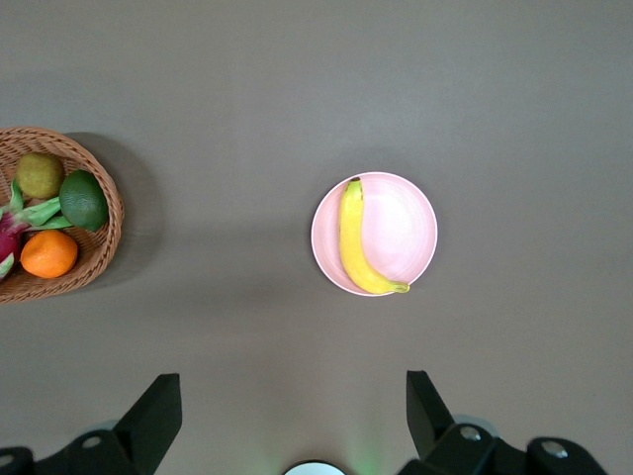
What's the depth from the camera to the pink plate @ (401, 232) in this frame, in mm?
I'd estimate 620 mm.
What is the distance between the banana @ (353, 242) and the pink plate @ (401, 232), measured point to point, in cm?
About 8.6 cm apart.
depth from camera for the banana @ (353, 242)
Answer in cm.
The camera is 59.2 cm from the banana @ (353, 242).
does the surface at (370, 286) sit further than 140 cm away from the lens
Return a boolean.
False
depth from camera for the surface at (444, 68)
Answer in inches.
It's about 22.7 in away.
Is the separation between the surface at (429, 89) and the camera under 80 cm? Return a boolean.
True
